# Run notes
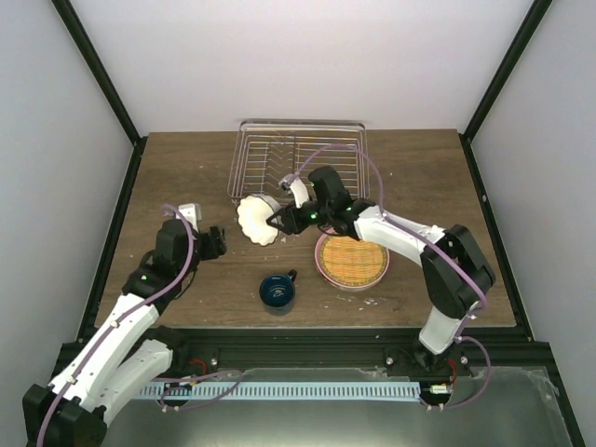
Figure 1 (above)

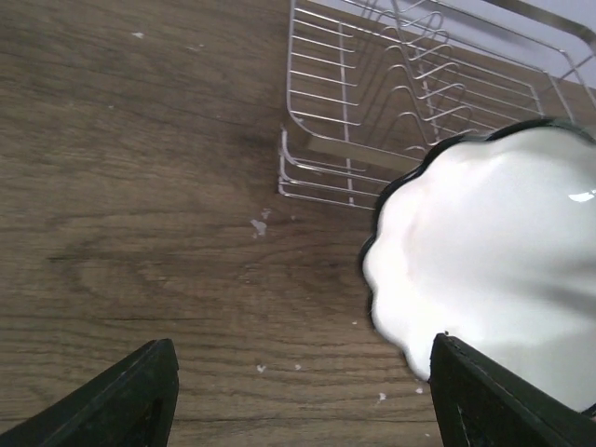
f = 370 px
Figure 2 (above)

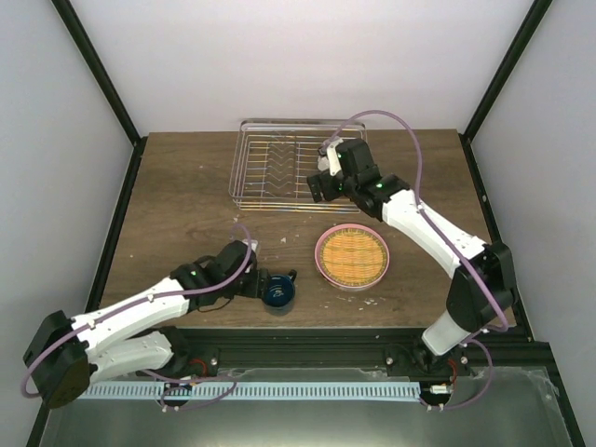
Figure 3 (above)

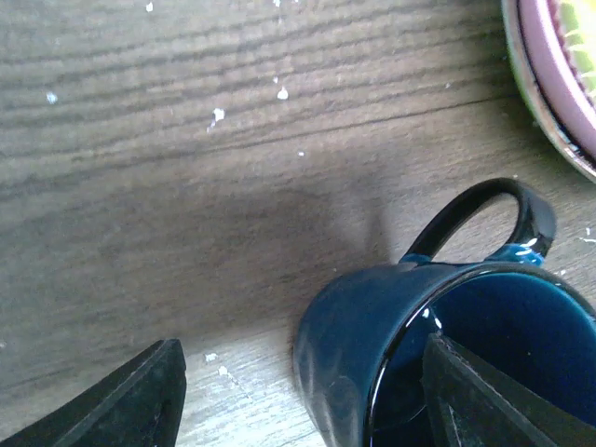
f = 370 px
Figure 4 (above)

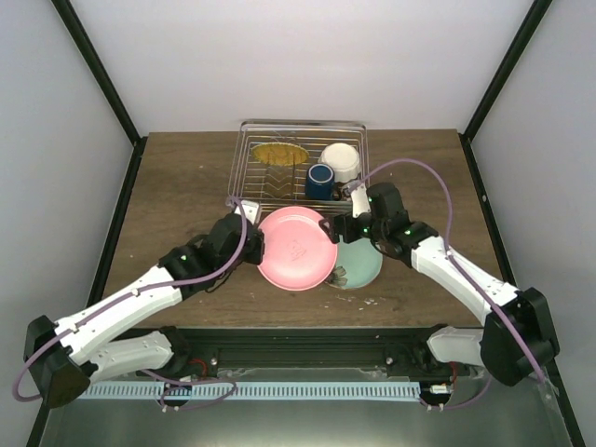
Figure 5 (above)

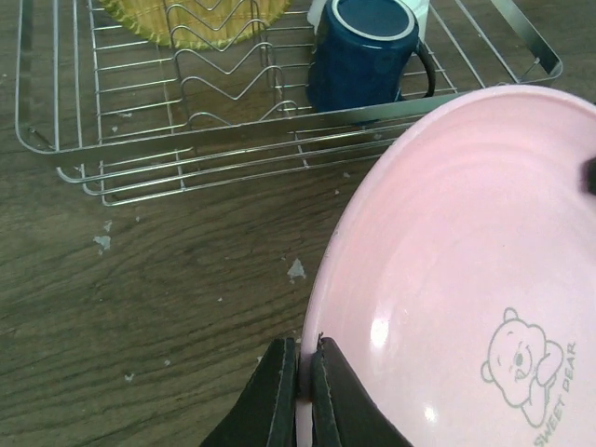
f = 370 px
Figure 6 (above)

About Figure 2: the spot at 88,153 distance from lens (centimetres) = 29.4
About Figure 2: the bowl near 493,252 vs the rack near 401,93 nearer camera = bowl
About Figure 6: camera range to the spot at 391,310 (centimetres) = 12.8
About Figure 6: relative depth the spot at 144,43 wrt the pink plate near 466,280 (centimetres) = 27.1
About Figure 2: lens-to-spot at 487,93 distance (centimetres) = 52.5
